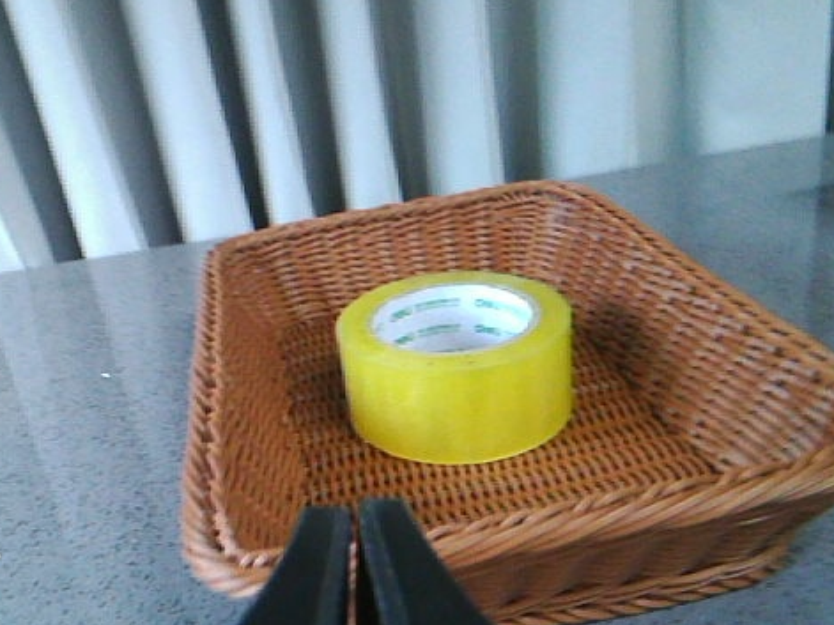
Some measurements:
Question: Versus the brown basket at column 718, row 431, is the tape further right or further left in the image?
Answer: Left.

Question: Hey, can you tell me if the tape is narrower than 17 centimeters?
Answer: Yes.

